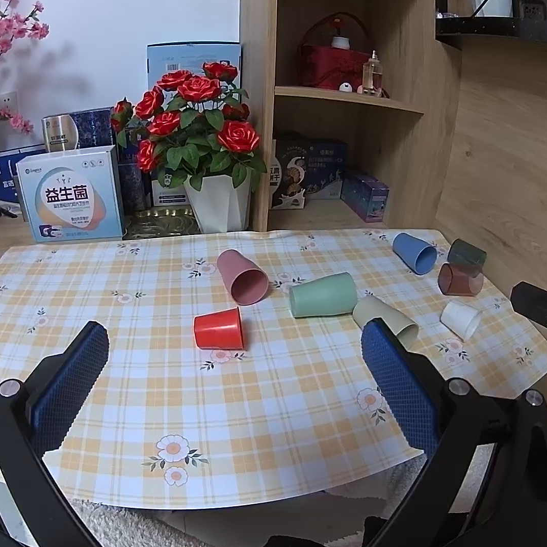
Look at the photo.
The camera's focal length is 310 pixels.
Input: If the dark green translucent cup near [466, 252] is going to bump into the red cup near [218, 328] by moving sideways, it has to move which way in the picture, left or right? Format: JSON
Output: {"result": "left"}
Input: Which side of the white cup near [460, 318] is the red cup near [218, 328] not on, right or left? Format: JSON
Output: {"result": "right"}
